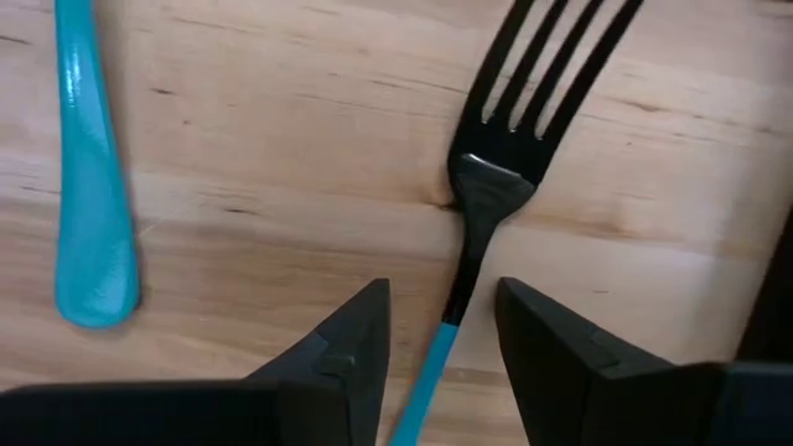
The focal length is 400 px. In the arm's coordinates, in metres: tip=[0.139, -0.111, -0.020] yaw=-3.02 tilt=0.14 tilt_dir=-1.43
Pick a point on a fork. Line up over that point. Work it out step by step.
Fork: at (490, 187)
Going straight down, the gripper lands at: (441, 289)
Offset right in the picture ≈ 0.013 m
Offset up in the picture ≈ 0.029 m
Picture right, in the arm's axes = (cos(yaw), sin(yaw)) = (cos(-3.02), sin(-3.02)) = (-0.993, -0.121)
Picture up, in the arm's axes = (-sin(yaw), cos(yaw)) = (0.121, -0.993)
Move = offset right · picture right + offset up · picture up = 0.013 · (-0.993, -0.121) + 0.029 · (0.121, -0.993) = (-0.009, -0.030) m
Target = tip + move = (0.139, -0.111) + (-0.009, -0.030) = (0.130, -0.141) m
Distance to move = √((-0.009)² + (-0.030)²) = 0.031 m
Lined up already (within 0.02 m)? 0.031 ≥ 0.02, so no
